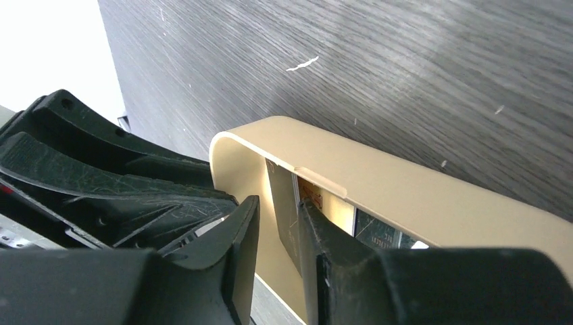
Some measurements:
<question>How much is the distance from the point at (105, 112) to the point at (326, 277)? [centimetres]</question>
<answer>69.4</answer>
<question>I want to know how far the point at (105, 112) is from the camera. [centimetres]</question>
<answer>62.0</answer>
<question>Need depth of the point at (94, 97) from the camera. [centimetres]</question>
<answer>58.4</answer>
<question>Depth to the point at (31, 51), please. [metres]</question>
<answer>0.473</answer>
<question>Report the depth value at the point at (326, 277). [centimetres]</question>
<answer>6.1</answer>
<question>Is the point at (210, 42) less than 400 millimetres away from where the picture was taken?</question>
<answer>Yes.</answer>
